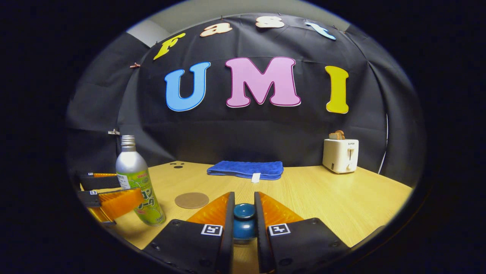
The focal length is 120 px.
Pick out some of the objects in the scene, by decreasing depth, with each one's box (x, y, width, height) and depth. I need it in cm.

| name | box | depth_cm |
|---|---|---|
| blue letter U | [164, 62, 46, 50] | 61.6 |
| blue towel | [207, 161, 76, 19] | 52.0 |
| pink letter M | [226, 57, 75, 51] | 51.3 |
| yellow letter I | [325, 66, 24, 48] | 48.8 |
| white toaster | [322, 139, 37, 35] | 40.5 |
| brown round coaster | [175, 193, 34, 16] | 28.0 |

